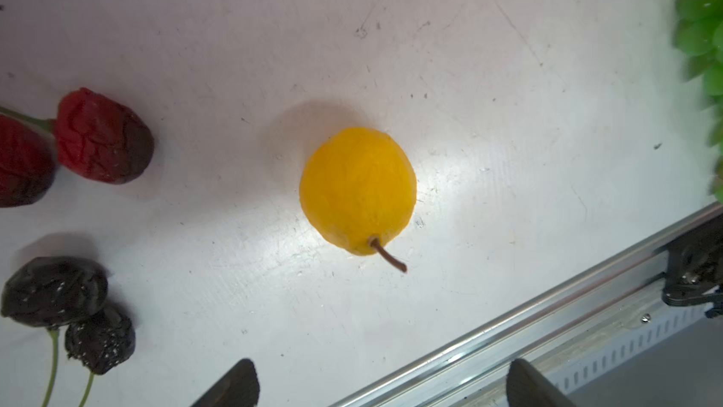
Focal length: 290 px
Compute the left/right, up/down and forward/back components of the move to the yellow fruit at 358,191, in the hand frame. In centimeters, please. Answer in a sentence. Getting the fingertips onto the yellow fruit at 358,191 requires moving 0.7 cm left, 4.6 cm up and 3.9 cm forward.
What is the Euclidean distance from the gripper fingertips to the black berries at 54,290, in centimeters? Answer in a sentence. Right now, the black berries at 54,290 is 13.8 cm from the gripper tips.
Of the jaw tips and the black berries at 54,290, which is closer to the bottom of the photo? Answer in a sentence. The jaw tips are nearer the bottom of the photo than the black berries at 54,290.
